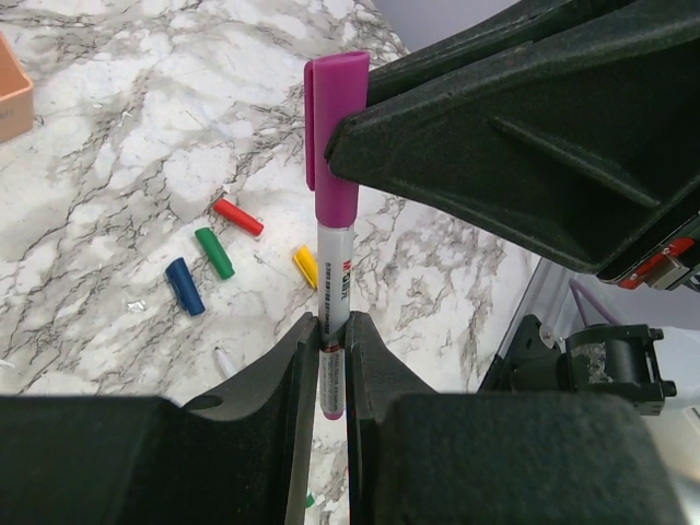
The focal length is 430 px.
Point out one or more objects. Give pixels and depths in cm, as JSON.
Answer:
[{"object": "purple cap", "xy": [337, 88], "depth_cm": 9.2}, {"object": "purple pen", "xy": [333, 287], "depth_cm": 12.8}]

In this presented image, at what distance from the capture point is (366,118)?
90 mm

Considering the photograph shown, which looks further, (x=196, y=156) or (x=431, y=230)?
(x=431, y=230)

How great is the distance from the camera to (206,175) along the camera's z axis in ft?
1.139

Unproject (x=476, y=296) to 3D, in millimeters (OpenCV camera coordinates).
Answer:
(141, 33, 495)

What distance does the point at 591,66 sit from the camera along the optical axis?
0.088 meters

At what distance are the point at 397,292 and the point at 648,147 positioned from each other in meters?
0.329

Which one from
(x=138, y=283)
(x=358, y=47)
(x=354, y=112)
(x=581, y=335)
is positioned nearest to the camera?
(x=354, y=112)

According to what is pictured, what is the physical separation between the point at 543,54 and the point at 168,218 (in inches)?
11.50

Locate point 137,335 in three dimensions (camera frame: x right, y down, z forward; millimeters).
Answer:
(-143, 44, 280)

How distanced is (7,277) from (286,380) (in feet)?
0.827

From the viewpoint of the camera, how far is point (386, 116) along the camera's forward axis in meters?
0.089

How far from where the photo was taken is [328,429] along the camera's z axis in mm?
336

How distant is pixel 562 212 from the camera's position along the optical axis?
11.5cm

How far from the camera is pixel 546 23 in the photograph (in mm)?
93

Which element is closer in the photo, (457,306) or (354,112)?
(354,112)

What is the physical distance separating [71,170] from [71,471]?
32.3cm

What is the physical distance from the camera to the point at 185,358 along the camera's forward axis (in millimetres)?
293
